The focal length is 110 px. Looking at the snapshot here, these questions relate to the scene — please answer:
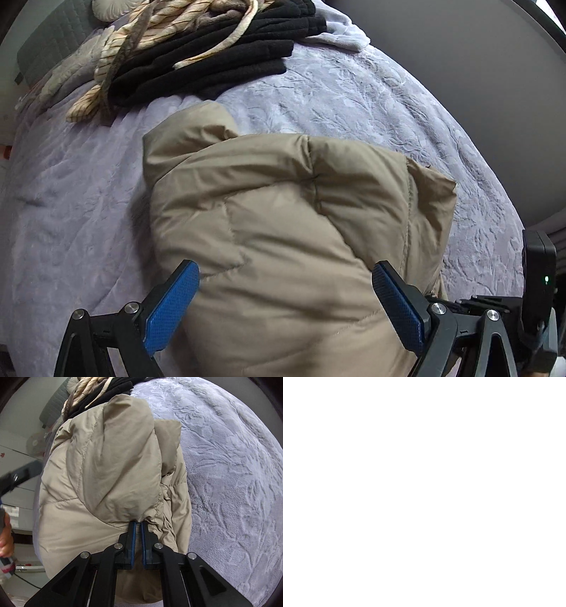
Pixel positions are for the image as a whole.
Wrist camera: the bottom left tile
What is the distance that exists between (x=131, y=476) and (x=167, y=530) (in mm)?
66

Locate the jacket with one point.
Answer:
(105, 465)

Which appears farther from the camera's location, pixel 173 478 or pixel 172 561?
pixel 173 478

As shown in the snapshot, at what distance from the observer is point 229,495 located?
0.327 ft

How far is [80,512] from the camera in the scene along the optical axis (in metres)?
0.115

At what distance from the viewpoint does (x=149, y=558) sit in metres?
0.068

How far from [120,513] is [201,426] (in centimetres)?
18.1

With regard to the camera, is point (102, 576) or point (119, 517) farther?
point (119, 517)

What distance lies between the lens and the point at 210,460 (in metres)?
0.123

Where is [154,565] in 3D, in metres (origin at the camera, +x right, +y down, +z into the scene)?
(0.010, 0.046, 0.065)

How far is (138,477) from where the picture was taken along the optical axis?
100mm

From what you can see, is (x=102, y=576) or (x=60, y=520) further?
(x=60, y=520)

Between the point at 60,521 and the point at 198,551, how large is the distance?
173mm

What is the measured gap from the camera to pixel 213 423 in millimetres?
112

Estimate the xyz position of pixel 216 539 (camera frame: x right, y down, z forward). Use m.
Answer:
(0.092, 0.048, 0.096)

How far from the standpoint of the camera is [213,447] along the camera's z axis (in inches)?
4.65

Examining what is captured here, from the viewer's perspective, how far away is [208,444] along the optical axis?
12.4 centimetres

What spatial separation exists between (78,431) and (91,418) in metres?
0.025
